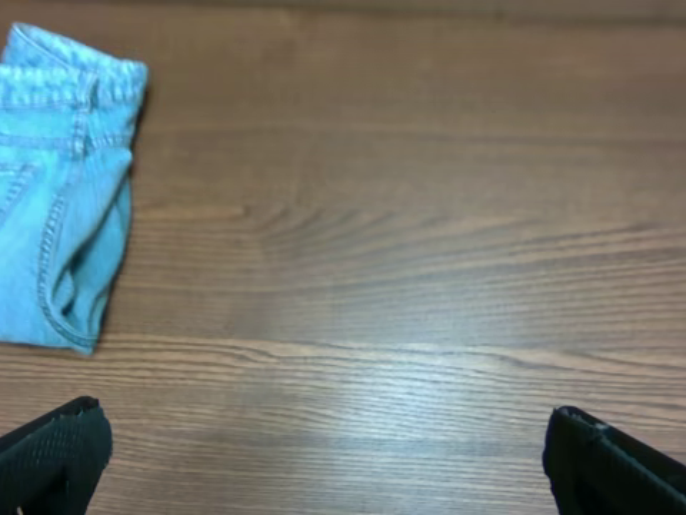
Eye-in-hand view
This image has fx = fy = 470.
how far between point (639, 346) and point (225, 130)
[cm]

~41.5 centimeters

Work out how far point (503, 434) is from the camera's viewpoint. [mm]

~354 millimeters

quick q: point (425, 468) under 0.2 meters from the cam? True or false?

false

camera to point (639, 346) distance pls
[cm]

~38.6 centimeters

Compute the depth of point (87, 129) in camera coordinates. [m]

~0.396 meters

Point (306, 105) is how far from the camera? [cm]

~46.8 centimeters

